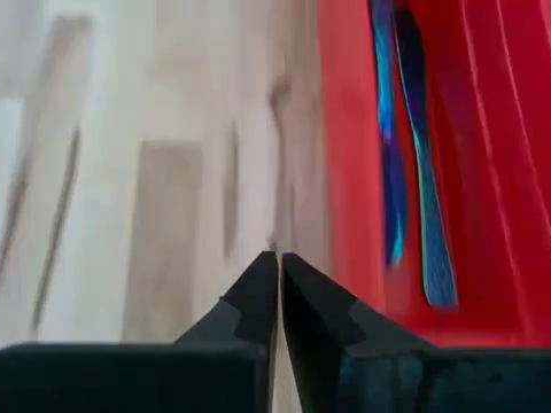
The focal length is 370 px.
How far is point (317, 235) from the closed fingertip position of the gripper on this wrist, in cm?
14.4

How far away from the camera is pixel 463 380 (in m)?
0.04

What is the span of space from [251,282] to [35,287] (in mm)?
212

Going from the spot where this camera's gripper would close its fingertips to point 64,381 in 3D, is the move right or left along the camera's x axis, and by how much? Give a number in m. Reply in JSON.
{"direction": "left", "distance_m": 0.021}

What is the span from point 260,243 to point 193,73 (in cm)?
13.5

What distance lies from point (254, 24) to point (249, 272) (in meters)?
0.25

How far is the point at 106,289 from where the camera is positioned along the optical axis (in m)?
0.23

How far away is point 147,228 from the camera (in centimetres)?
24.3

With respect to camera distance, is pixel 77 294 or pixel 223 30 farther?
pixel 223 30

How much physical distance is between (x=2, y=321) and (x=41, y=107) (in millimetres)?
150

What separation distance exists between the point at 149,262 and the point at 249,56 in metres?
0.17

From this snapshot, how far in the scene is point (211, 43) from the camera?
0.28m

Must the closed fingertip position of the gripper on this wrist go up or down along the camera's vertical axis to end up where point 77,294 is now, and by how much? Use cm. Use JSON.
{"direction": "down", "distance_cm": 3.8}

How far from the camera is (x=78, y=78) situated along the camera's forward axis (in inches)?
10.43

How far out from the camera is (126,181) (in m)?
0.25

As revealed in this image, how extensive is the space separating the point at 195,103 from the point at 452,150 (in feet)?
0.59

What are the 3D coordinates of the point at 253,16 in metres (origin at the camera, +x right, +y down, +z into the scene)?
(-0.018, -0.147, 0.287)

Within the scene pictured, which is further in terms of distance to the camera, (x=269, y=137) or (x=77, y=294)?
(x=269, y=137)

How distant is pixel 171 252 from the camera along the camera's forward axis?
24.1cm

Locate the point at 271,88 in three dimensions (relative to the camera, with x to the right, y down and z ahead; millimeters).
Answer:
(-4, -86, 274)

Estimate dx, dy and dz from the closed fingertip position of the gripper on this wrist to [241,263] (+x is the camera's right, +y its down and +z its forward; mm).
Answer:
(-24, 19, 133)

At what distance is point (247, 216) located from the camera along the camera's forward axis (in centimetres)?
25.0

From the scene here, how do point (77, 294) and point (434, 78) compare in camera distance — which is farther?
point (434, 78)

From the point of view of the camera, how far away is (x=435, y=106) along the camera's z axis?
10.69 inches

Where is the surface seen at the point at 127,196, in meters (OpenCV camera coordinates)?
(-0.101, -0.007, 0.247)
